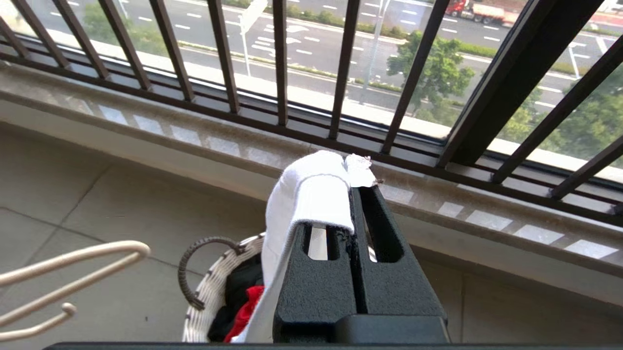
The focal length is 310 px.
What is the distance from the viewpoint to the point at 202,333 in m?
0.562

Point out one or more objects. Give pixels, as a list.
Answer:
- garment [304,189]
